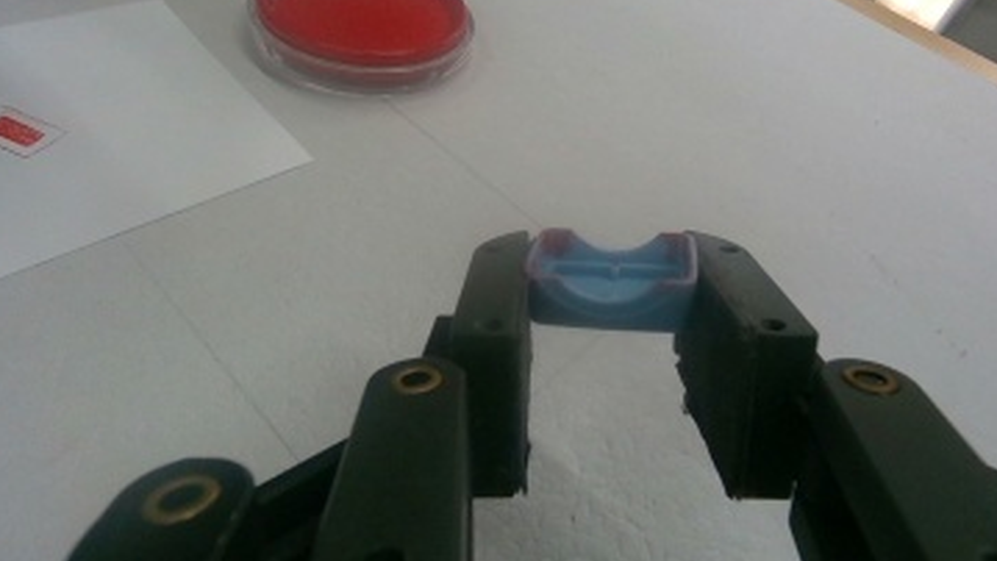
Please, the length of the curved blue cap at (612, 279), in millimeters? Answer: Estimated 22mm.
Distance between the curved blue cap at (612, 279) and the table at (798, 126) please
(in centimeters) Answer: Just about 21.3cm.
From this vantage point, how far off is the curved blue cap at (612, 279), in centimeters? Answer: Its depth is about 8.1cm.
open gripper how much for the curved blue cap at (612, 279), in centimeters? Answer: Around 1.0cm, I'd say.
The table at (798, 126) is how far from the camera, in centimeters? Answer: The table at (798, 126) sits about 26.1cm away.
